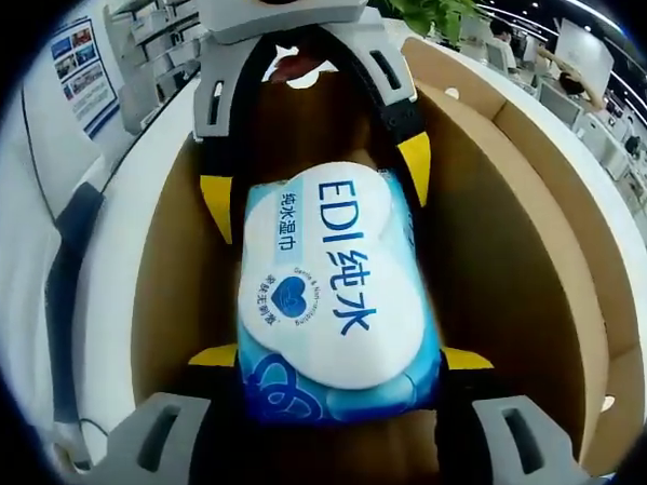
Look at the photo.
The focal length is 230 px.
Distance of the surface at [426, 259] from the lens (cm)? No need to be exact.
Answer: About 15 centimetres from the camera.
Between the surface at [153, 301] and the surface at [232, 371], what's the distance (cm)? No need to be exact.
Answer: Straight line: 4 centimetres.
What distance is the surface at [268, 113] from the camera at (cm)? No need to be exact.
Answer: The camera is 16 centimetres from the surface at [268, 113].
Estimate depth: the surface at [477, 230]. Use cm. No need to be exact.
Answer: About 9 centimetres from the camera.
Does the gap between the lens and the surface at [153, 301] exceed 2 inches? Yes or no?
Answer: yes
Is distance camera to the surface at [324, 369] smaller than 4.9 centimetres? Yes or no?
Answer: no
